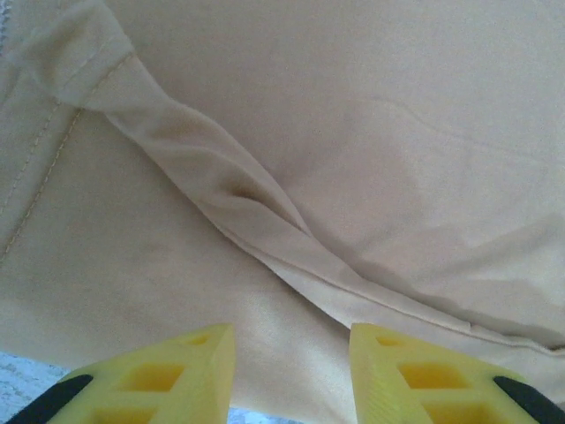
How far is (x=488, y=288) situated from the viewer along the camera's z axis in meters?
0.179

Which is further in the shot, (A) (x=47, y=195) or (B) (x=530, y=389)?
(A) (x=47, y=195)

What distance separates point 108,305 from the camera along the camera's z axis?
0.413ft

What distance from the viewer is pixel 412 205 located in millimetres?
155

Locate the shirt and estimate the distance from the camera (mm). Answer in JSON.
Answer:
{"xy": [397, 132], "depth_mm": 146}

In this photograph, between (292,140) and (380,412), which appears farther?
(292,140)

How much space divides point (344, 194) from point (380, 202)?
18 mm

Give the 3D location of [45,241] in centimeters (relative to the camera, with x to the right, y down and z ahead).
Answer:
(-8.2, 1.0, 11.6)

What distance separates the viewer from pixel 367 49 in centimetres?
13.5

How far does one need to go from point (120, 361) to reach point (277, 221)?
3.01 inches

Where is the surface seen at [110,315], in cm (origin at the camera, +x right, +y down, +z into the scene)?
(-6.5, 3.8, 12.7)

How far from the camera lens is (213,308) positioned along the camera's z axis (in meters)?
0.138

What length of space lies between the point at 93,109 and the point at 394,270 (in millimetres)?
136

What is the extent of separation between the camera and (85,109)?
0.111 m

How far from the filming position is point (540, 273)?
0.188 m

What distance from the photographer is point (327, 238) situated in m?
0.146

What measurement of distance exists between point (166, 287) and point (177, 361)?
64 millimetres
